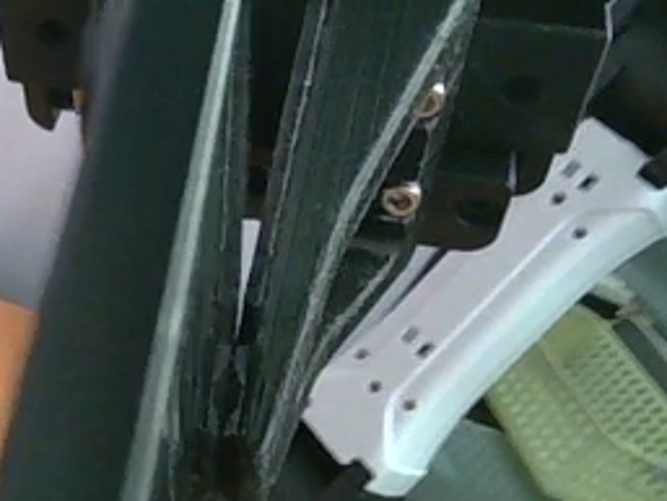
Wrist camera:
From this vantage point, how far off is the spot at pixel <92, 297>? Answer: I'd say 0.062 m.
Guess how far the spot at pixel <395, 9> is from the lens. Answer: 0.136 m from the camera.
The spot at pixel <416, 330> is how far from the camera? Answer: I'd say 0.487 m.
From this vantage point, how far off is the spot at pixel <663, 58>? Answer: Close to 0.460 m.
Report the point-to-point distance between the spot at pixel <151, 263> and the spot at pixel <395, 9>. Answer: roughly 0.082 m
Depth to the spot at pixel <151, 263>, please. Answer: It's roughly 0.063 m from the lens.
